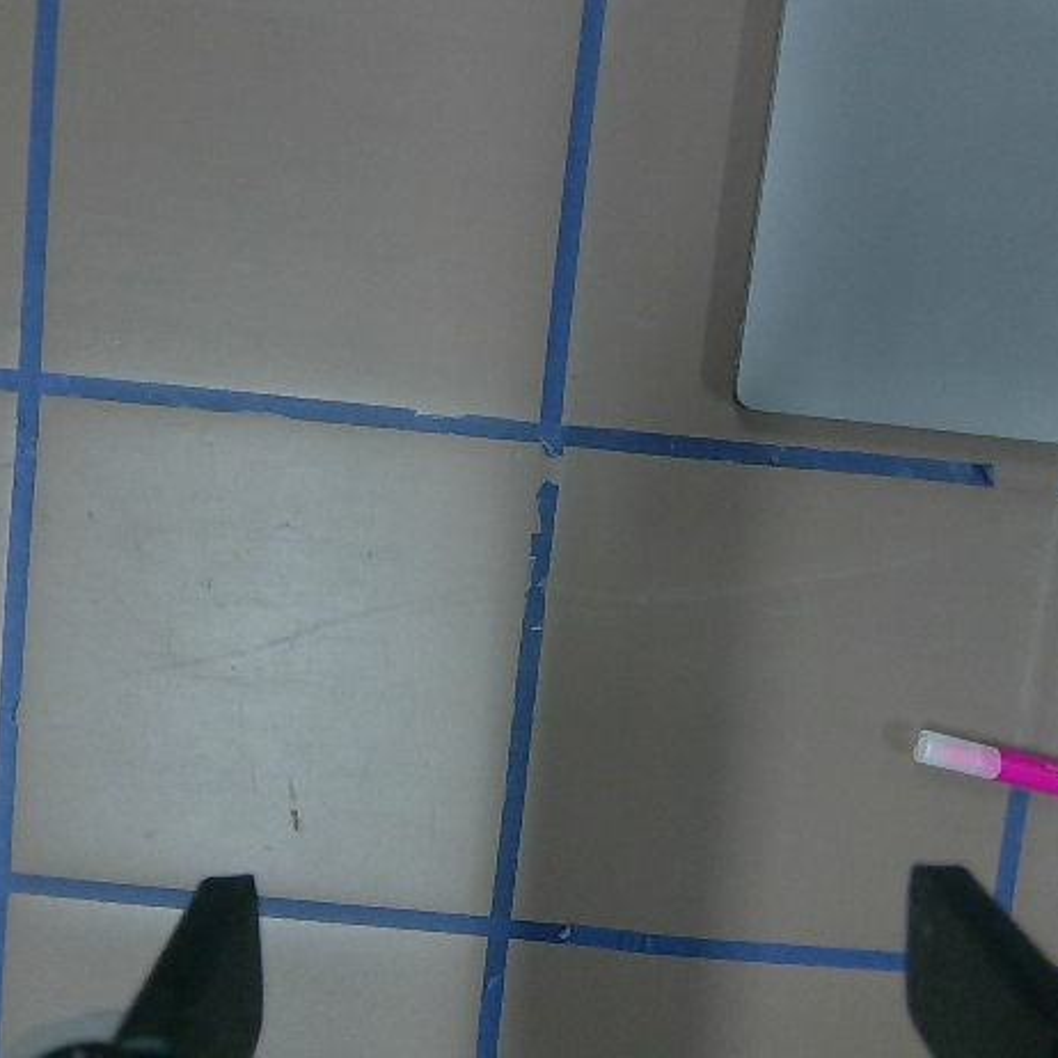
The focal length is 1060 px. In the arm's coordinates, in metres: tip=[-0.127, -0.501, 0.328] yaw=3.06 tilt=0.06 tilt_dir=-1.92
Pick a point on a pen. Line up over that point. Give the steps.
Pen: pixel (1024, 770)
Where the gripper would land: (516, 593)
Error right in the picture ≈ 0.236 m
Error up in the picture ≈ -0.088 m
Picture right, in the arm's axes = (cos(yaw), sin(yaw)) = (cos(3.06), sin(3.06)) = (-0.997, 0.082)
Picture up, in the arm's axes = (-sin(yaw), cos(yaw)) = (-0.082, -0.997)
Move = error right × picture right + error up × picture up = 0.236 × (-0.997, 0.082) + (-0.088) × (-0.082, -0.997) = (-0.228, 0.107) m
Target = tip + move = (-0.127, -0.501) + (-0.228, 0.107) = (-0.355, -0.394) m
Length of the move = √((-0.228)² + 0.107²) = 0.252 m
Already lined up (within 0.02 m)? 0.252 ≥ 0.02, so no
